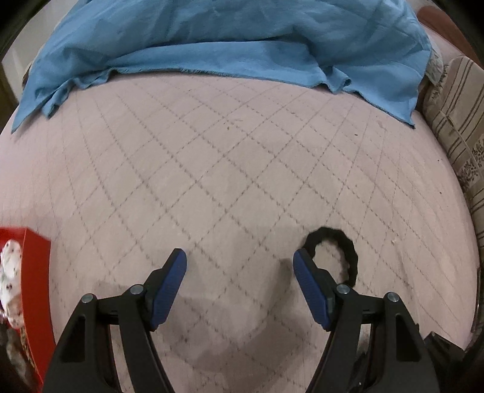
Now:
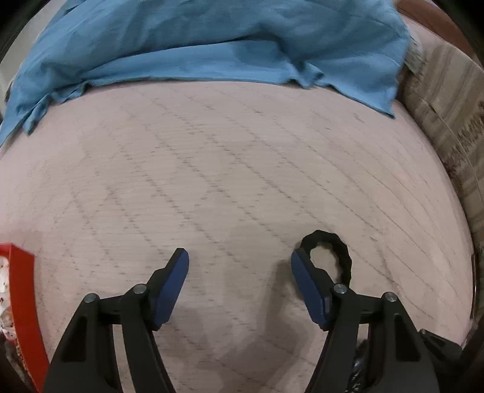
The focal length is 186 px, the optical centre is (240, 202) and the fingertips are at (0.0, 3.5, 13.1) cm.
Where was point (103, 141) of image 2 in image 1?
[128, 130]
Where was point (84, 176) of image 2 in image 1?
[106, 164]
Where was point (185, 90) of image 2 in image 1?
[217, 85]
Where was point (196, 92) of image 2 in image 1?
[228, 88]
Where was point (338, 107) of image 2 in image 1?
[363, 113]
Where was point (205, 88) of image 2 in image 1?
[238, 84]
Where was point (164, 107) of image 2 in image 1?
[196, 99]
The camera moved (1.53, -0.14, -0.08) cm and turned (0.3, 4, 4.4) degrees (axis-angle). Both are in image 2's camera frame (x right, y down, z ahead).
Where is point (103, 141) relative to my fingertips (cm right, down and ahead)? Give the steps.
Match in image 1: (128, 130)
Lens distortion: too large to triangulate
Depth ≈ 15.8 cm
Right of the camera ≈ -15.3 cm
Down from the camera ≈ -6.8 cm
From the fingertips = (right, down, depth) - fingertips = (-15.3, -6.8, 15.8) - (0.0, 3.5, 13.1) = (-15.3, -10.3, 2.7) cm
If I closed now, would that point be between the fingertips? no
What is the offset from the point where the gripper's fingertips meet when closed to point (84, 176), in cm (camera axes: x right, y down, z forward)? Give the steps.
Match in image 1: (106, 164)
Lens distortion: too large to triangulate
Depth ≈ 13.7 cm
Right of the camera ≈ -15.8 cm
Down from the camera ≈ -2.6 cm
From the fingertips = (right, down, depth) - fingertips = (-15.8, -2.6, 13.7) - (0.0, 3.5, 13.1) = (-15.8, -6.1, 0.6) cm
If I closed now, would that point be between the fingertips? no
